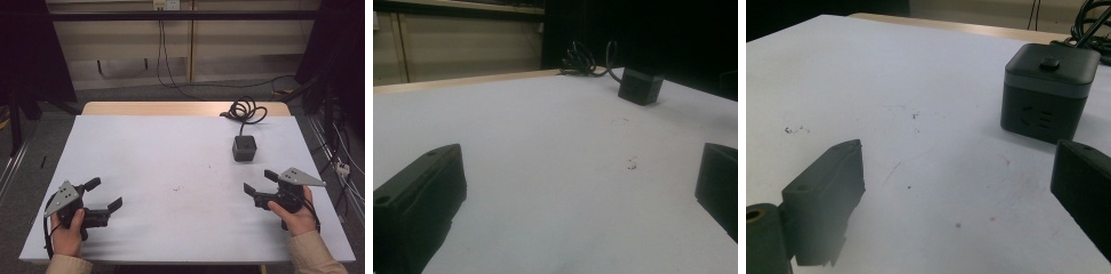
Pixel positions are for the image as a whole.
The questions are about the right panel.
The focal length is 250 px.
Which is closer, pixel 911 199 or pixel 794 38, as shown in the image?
pixel 911 199

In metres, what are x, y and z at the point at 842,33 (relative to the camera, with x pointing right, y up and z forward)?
(-0.164, 0.197, 0.474)

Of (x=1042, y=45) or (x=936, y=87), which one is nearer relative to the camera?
(x=1042, y=45)

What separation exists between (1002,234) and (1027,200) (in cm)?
3.0

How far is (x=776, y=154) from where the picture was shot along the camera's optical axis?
226 mm

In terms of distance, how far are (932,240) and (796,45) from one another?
0.456m

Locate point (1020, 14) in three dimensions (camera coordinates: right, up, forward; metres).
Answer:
(0.500, 0.667, 1.329)

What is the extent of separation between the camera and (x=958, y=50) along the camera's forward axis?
35.4cm

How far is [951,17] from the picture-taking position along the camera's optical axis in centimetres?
154.8

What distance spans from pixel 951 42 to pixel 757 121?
0.279 m

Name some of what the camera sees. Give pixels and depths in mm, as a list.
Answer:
- cube [1047, 94]: 172 mm

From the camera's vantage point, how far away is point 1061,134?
0.186 meters

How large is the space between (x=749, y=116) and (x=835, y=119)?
0.351 ft

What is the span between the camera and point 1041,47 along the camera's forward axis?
0.663 feet

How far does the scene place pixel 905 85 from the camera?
0.975 feet

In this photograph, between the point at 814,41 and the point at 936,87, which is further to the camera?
the point at 814,41

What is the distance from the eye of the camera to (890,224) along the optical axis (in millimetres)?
159

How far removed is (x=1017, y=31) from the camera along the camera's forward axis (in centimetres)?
44.1
